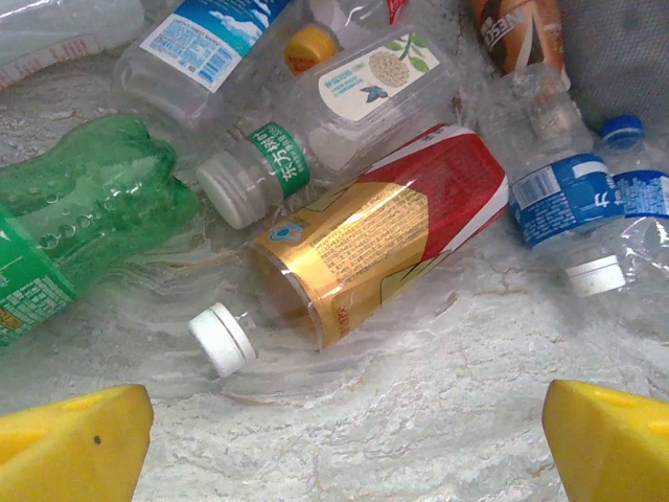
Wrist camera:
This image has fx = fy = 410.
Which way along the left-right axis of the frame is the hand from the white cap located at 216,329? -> Right.
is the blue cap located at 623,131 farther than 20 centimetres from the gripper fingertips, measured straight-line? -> Yep.
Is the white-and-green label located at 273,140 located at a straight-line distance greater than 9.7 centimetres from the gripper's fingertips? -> Yep.
